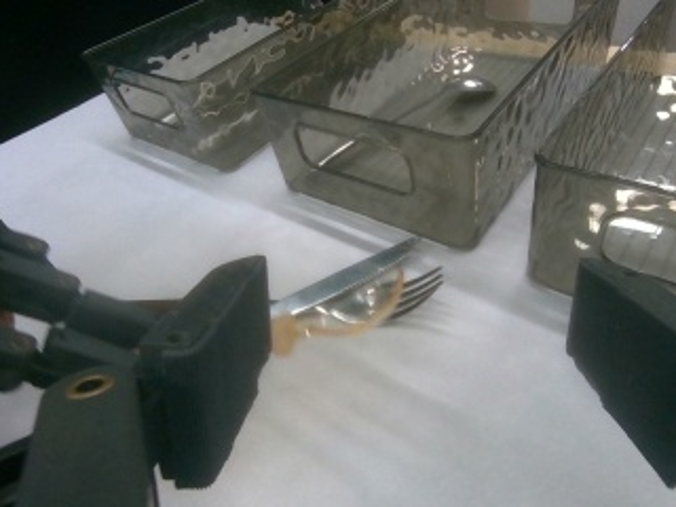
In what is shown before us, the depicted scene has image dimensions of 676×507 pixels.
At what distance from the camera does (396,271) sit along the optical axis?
0.260 metres

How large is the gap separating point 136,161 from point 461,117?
0.279 m

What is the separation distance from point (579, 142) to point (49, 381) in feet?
0.850

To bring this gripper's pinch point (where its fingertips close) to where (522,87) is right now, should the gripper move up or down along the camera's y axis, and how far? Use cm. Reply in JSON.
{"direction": "up", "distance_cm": 9.5}

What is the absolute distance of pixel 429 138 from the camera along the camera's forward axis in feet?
0.716

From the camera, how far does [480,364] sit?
21.0cm

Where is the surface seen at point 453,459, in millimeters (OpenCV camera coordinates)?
(47, 84, 183)

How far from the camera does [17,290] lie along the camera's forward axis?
0.604 ft

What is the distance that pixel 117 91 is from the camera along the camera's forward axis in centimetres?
39.9

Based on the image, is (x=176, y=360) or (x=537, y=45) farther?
(x=537, y=45)

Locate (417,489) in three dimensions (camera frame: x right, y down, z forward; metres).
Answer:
(0.031, 0.093, 0.178)

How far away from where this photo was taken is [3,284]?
0.598 feet

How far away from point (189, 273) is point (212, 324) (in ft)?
0.763

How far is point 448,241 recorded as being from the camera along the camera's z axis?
0.262 m

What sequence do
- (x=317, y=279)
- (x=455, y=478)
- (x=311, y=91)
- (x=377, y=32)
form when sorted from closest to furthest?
(x=455, y=478) < (x=317, y=279) < (x=311, y=91) < (x=377, y=32)

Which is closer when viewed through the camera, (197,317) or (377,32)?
(197,317)

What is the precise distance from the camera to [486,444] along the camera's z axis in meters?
0.184

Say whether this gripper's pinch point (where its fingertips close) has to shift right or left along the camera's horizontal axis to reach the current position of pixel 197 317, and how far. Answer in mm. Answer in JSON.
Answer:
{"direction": "left", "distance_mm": 41}

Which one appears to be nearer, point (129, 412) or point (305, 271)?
point (129, 412)

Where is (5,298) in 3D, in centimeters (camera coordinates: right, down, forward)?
(-12.6, 1.7, 18.5)

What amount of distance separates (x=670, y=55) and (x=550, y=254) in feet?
0.836

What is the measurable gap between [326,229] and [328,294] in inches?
2.51

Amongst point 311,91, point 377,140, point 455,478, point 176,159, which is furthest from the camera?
point 176,159

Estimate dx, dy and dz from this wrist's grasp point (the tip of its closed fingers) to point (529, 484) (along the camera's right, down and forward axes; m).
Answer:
(0.055, 0.082, 0.059)

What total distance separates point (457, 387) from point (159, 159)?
0.323m

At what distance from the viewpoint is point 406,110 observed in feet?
1.263

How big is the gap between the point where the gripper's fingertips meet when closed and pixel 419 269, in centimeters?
15.1
